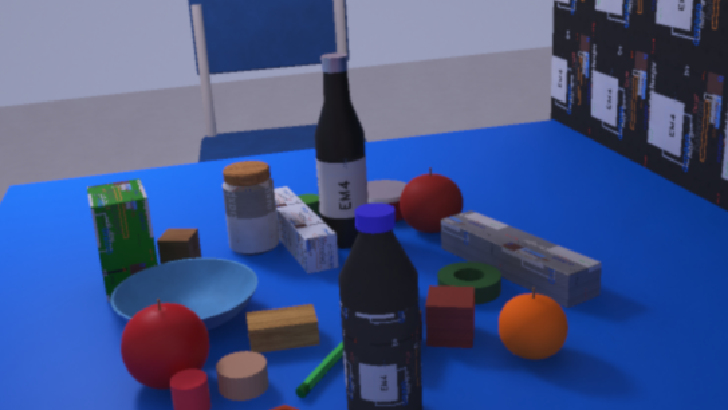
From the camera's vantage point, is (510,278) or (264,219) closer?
(510,278)

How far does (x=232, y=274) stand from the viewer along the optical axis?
0.900m

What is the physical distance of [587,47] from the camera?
4.430 ft

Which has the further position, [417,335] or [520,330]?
[520,330]

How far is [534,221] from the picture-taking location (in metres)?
1.060

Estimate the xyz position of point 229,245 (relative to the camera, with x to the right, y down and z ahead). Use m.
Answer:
(-0.166, 0.051, 1.014)

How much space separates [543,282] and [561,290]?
2.4 cm

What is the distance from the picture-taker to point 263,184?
38.60 inches

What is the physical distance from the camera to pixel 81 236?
1.094 metres

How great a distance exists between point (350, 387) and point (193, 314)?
16.6 centimetres

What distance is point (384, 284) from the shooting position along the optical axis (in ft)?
2.021

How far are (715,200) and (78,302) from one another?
2.594ft

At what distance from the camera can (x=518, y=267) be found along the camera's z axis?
88.8 centimetres

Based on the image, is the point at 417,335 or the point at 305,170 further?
the point at 305,170

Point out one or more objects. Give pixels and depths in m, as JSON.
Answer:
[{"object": "bottle", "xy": [339, 153], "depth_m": 0.967}, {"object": "cap", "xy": [241, 375], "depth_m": 0.707}, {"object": "pencil", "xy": [319, 371], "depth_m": 0.732}, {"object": "box", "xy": [523, 257], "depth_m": 0.877}]

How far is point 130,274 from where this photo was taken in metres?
0.901

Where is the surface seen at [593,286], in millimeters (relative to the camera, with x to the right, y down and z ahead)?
(231, 82, 854)

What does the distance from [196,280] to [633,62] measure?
2.350 feet
